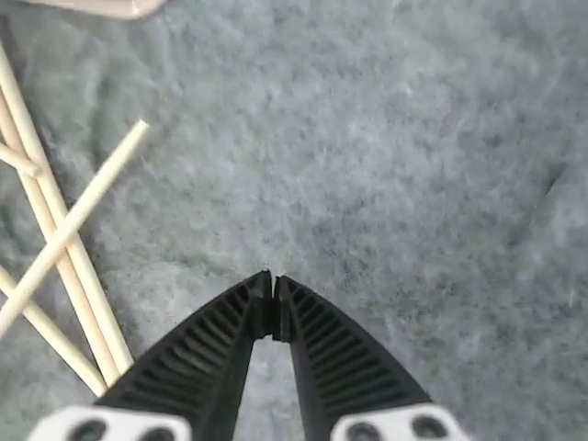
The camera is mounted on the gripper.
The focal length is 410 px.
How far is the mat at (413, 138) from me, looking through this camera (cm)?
That's 15 centimeters.
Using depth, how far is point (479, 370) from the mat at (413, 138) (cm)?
roughly 8 centimeters
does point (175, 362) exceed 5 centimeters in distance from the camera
yep
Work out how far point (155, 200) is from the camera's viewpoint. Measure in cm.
The depth is 16 centimeters.
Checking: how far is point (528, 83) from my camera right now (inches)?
Around 6 inches.
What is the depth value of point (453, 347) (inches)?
I'd estimate 5 inches.
